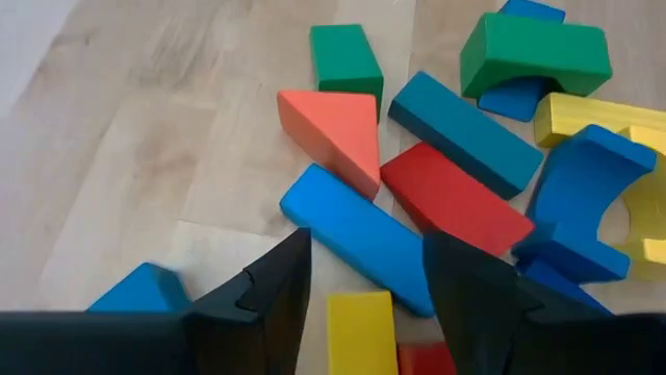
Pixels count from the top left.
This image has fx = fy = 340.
Prompt: is it lined up with the orange wedge at [333, 123] within 0.7 inches or not
[A] No [B] Yes
Response: A

Prompt: Looking down the gripper's axis, how far ahead of the tips is the long blue block at [358, 239]? (Unit: inches)
Response: 0.9 inches

Prompt: Fingertip proximity: the yellow block at [362, 332] or the green arch at [534, 52]?
[A] the yellow block [B] the green arch
Response: A

Prompt: Tell me how the hand must move, in its own frame, to be at the red block at [456, 200].
[A] right: 1.6 inches; up: 0.1 inches; forward: 1.4 inches [B] left: 1.6 inches; up: 0.1 inches; forward: 1.4 inches
Response: A

Prompt: How far forward is the blue arch at [583, 178], measured from the fingertips along where the gripper points?
[A] 3.5 inches [B] 13.9 inches [C] 7.0 inches [D] 1.8 inches
Response: D

Prompt: Homework: given the wrist camera view, must the robot's hand move up or down to point directly at the teal bar at [465, 131]?
[A] up [B] down
Response: A

Prompt: Left/right offset of the blue arch at [583, 178] with respect to the end effector?
[A] left: 3.9 inches [B] right: 3.9 inches
Response: B

